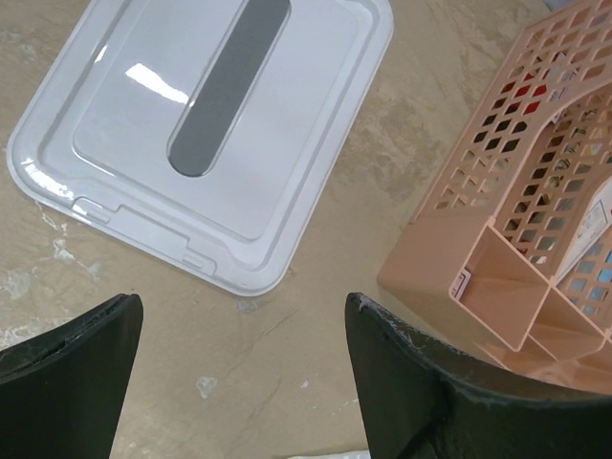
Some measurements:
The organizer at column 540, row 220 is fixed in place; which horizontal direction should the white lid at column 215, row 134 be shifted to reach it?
right
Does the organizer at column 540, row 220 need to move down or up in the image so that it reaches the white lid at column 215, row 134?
up
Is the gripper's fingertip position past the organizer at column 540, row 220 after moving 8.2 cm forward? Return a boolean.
false
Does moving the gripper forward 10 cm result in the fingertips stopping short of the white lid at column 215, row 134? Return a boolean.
true
